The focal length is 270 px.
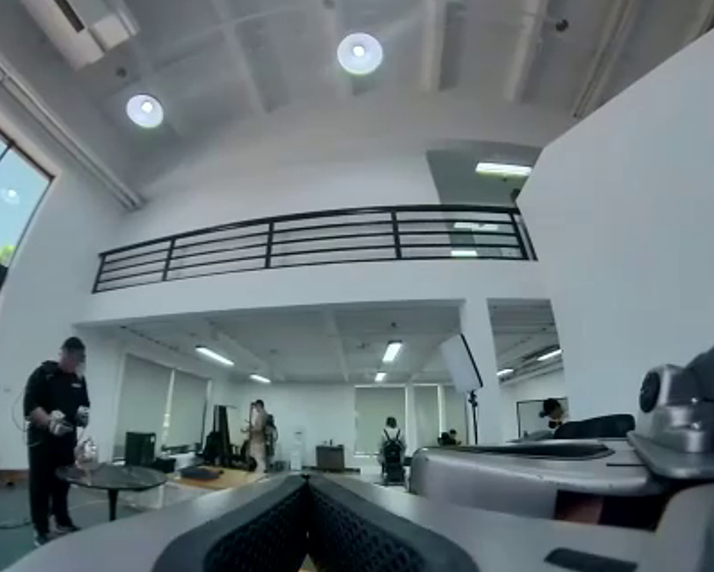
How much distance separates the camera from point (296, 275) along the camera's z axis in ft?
9.064

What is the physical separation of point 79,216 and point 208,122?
2.645m

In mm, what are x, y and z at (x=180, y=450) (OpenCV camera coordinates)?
(-3865, 3574, 4443)

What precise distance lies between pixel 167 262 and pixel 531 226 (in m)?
4.483

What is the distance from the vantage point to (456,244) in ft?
10.151

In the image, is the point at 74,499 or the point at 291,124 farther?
the point at 291,124

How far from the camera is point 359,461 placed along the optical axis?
6.060 meters

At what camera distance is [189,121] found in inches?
155.40

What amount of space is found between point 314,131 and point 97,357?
4.880 meters

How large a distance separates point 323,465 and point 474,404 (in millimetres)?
6018

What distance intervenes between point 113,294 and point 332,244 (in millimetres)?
3010

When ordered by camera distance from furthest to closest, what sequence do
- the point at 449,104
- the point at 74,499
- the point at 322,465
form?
the point at 322,465
the point at 449,104
the point at 74,499

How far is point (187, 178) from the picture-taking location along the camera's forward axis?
12.579 ft

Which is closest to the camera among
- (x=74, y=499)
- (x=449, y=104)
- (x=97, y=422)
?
(x=74, y=499)

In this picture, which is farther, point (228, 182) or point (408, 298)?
point (228, 182)

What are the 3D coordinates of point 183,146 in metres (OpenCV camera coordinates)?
(-2.941, -2.666, 4.151)

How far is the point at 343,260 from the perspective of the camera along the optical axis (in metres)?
3.007

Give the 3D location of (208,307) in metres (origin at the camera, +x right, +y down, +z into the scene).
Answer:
(-1.581, 0.189, 2.641)

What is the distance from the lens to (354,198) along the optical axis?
3533mm

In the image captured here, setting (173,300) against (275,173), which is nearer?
(173,300)

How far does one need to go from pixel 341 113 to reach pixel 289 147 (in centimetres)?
100.5

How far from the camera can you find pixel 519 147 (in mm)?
3810

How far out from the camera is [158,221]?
365.6cm
